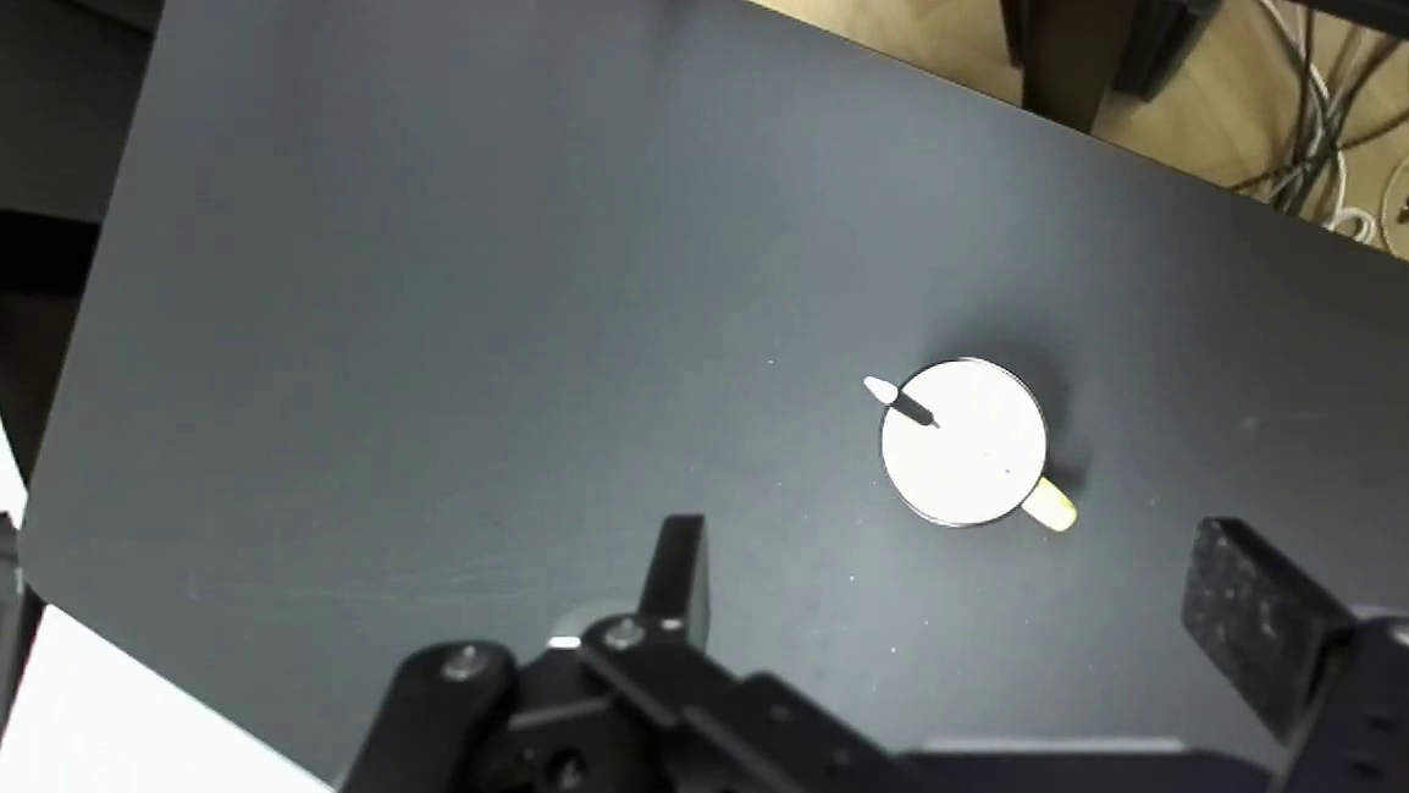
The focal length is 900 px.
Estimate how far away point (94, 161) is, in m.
1.215
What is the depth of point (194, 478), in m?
0.752
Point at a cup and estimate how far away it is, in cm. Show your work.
Position in the image: (962, 462)
Edge pixels: (937, 363), (991, 520)
Size in the image = sqrt((991 - 937)**2 + (520 - 363)**2) = 166 px
Actual size ~ 9.5 cm
Distance from the camera = focal length * actual size / size in the image = 900 * 9.5 / 166 = 51.5 cm
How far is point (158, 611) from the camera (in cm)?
77.6
